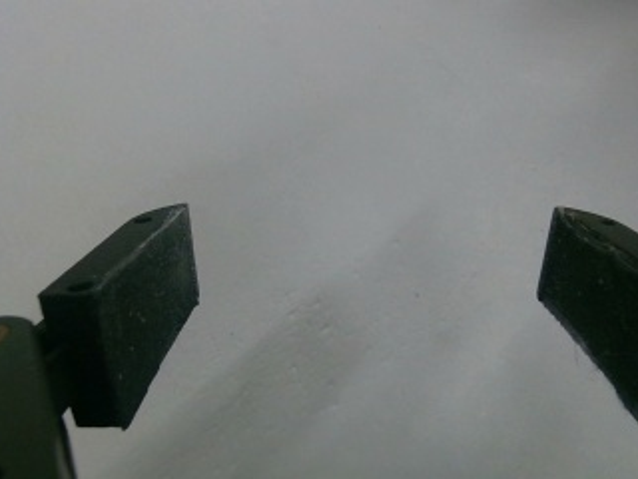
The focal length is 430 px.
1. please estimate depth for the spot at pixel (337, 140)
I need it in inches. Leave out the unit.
7
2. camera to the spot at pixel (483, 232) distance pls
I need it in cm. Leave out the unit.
16
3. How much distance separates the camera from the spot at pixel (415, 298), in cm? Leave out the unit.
15
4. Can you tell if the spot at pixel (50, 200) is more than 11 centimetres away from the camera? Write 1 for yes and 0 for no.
1
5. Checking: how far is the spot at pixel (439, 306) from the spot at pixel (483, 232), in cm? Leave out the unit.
3
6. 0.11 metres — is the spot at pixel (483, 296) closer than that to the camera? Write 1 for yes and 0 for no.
0
